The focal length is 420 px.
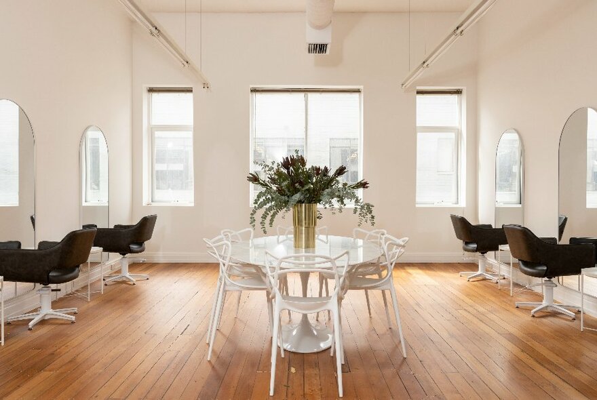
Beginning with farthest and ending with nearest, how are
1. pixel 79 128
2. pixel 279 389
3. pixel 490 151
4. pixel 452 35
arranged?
pixel 490 151
pixel 79 128
pixel 452 35
pixel 279 389

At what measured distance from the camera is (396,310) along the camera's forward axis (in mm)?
3490

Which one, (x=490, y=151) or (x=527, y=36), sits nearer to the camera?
(x=527, y=36)

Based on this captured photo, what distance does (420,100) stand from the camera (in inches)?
302

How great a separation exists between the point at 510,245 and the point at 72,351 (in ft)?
14.5

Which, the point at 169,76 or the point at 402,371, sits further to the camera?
the point at 169,76

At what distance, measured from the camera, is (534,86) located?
5.53 m

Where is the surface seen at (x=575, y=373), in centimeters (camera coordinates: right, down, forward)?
(202, 126, 307)

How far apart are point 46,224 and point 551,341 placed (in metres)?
5.37

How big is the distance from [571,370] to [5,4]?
600 centimetres

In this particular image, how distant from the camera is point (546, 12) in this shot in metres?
5.22

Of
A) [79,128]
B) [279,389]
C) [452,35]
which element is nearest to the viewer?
[279,389]

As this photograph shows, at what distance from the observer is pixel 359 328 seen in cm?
408

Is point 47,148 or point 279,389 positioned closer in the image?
point 279,389

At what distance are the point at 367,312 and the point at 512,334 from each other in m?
1.41

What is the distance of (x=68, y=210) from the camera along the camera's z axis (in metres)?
5.36

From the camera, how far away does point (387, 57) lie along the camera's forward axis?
742 cm

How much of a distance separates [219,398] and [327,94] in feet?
19.4

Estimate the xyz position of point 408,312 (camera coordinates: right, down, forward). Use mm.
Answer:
(1205, 1234, 4598)

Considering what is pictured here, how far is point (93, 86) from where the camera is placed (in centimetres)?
605

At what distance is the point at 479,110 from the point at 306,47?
3.21m

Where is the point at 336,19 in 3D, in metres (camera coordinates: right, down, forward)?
(0.67, -3.18, 7.39)

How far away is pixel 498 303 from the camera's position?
4.93 m
